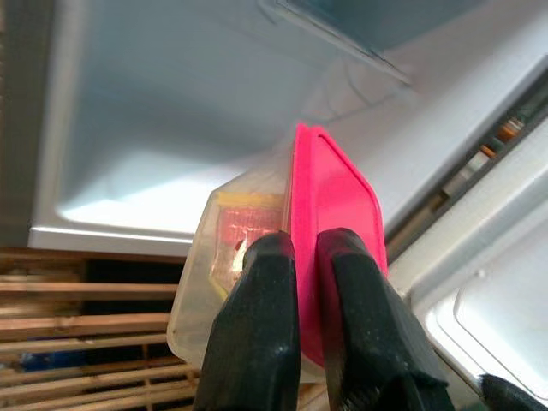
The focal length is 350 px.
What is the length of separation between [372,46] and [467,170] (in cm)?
20.0

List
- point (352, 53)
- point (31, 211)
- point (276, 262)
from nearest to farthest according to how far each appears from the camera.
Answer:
point (276, 262) → point (31, 211) → point (352, 53)

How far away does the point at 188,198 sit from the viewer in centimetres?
35.8

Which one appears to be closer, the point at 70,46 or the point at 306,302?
the point at 306,302

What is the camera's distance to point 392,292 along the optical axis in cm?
6.8

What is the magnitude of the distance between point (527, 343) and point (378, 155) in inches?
9.88

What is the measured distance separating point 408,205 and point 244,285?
36.8cm

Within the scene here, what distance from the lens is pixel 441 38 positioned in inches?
14.48

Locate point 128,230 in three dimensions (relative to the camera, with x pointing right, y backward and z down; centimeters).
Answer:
(-12.8, -29.7, 2.0)

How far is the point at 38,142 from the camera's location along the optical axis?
0.19 m

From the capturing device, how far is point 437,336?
33.1cm

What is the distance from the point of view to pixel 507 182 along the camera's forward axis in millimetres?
318

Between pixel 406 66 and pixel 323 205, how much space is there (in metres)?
0.35

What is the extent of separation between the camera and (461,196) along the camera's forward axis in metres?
0.36

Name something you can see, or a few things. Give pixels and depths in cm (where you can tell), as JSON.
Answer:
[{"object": "pink lid", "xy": [330, 205], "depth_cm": 13.4}, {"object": "clear tub", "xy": [227, 258]}]

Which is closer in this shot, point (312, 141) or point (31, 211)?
point (312, 141)

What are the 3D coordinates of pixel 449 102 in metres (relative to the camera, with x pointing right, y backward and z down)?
(0.180, -0.361, -0.111)

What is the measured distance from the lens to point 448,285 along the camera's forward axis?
1.155 ft
